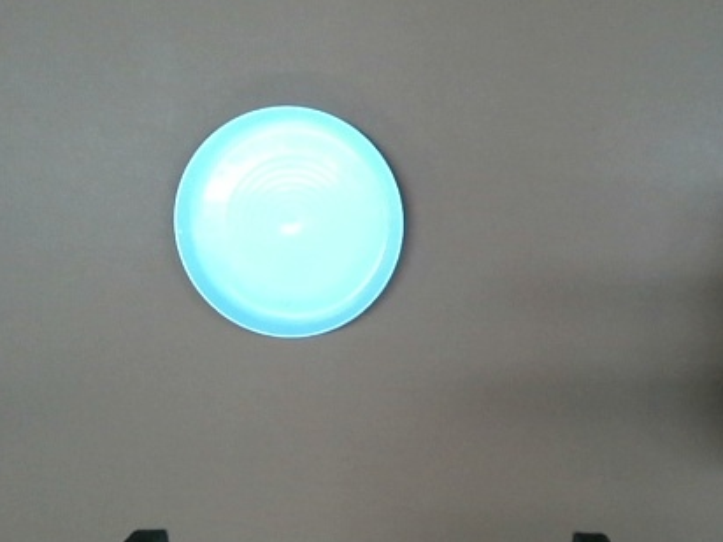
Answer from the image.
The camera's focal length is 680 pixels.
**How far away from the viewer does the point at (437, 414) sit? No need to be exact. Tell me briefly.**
About 576 mm.

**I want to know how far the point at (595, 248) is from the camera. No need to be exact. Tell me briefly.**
556 mm.

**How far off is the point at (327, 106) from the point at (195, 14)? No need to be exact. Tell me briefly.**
Around 127 mm.

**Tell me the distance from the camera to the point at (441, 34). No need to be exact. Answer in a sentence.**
It's 555 mm away.

